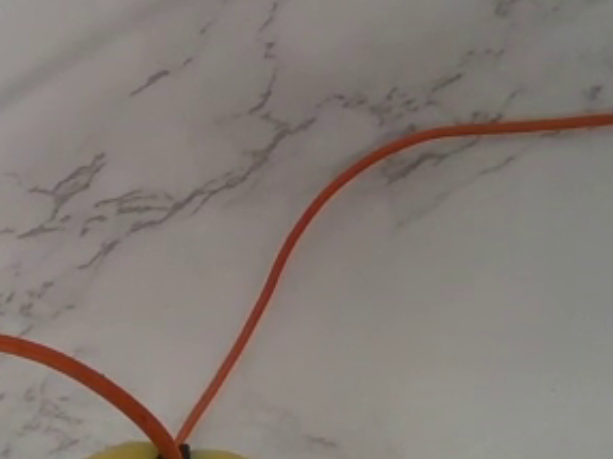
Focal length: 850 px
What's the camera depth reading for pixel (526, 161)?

The scene depth at pixel (526, 161) is 15.5 centimetres.

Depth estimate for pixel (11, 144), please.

The estimated depth of pixel (11, 144) from the camera is 16.9 centimetres.

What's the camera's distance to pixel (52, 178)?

From the lens, pixel (52, 178) is about 16.8 centimetres away.

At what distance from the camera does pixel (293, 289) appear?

The distance from the camera to pixel (293, 289) is 16.1 centimetres.

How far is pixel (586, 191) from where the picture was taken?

Pixel (586, 191) sits 15.3 centimetres from the camera.

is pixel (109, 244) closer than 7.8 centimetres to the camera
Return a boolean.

false

